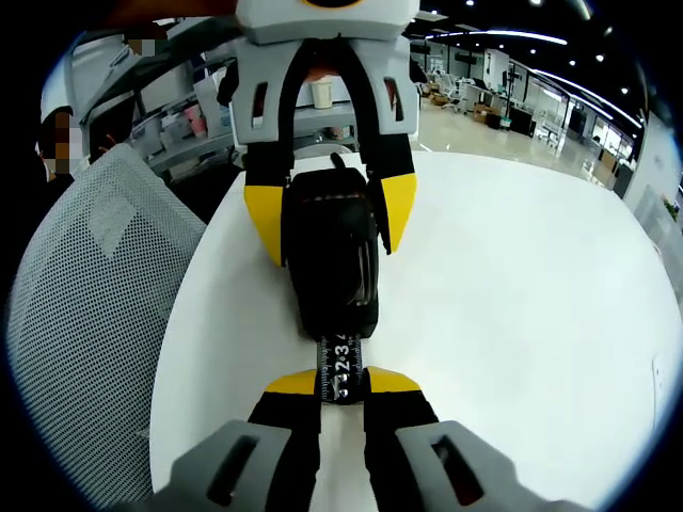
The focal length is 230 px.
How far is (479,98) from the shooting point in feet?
9.950

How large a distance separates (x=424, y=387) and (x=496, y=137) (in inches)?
159.67

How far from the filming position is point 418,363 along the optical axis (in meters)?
0.125

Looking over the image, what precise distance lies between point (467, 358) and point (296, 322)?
0.119 meters

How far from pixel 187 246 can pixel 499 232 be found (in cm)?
34.6

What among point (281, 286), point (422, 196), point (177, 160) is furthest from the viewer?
point (177, 160)

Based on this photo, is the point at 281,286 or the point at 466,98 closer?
the point at 281,286

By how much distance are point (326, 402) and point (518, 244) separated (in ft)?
0.730

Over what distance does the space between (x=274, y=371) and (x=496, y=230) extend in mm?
236

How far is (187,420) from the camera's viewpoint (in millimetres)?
99

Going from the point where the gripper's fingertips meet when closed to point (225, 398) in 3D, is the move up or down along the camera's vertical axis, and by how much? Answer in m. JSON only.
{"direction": "down", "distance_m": 0.027}

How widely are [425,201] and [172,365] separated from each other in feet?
0.945

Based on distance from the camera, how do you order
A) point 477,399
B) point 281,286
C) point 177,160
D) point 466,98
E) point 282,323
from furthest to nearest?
point 466,98 → point 177,160 → point 281,286 → point 282,323 → point 477,399

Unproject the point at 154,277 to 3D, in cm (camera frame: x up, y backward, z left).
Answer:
(-1.4, -17.2, 19.9)

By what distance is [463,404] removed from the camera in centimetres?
10.3

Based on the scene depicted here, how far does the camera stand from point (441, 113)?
3.182 metres

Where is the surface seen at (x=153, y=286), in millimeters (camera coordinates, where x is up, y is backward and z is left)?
(-23, -169, 197)

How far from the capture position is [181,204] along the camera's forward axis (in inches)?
8.46

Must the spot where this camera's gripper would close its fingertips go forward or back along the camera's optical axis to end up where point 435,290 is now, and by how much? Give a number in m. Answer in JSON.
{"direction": "forward", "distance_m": 0.032}

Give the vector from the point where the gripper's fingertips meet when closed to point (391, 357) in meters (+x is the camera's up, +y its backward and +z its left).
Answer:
(0.003, -0.004, -0.025)

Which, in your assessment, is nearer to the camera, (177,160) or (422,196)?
(422,196)

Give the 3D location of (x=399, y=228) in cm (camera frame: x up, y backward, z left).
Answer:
(2.0, -12.6, -3.1)

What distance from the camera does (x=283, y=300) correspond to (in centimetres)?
16.2

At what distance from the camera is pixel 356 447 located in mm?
95

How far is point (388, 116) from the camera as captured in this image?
9.7 centimetres

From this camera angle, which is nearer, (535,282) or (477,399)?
(477,399)

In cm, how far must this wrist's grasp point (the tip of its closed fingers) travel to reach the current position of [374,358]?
1.5
